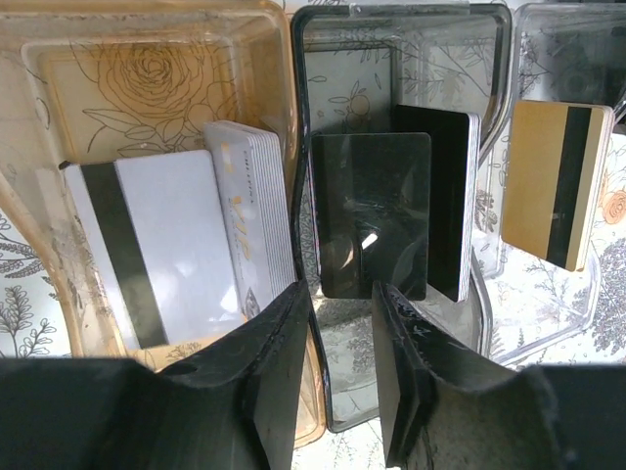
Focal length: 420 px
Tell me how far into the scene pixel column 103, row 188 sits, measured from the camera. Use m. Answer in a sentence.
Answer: The camera sees pixel column 103, row 188 at a depth of 0.172 meters.
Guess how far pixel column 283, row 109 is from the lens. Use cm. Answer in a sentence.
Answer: From the viewpoint of this photo, pixel column 283, row 109 is 12.6 centimeters away.
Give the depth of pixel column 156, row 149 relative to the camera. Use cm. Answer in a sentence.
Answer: In this image, the depth of pixel column 156, row 149 is roughly 17.6 centimeters.
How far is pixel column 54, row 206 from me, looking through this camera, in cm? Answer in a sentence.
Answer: Pixel column 54, row 206 lies at roughly 16.8 centimeters from the camera.
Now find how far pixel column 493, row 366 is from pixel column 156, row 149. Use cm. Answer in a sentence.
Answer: distance from pixel column 156, row 149 to pixel column 493, row 366 is roughly 15.2 centimeters
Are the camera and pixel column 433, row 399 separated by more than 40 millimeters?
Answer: yes
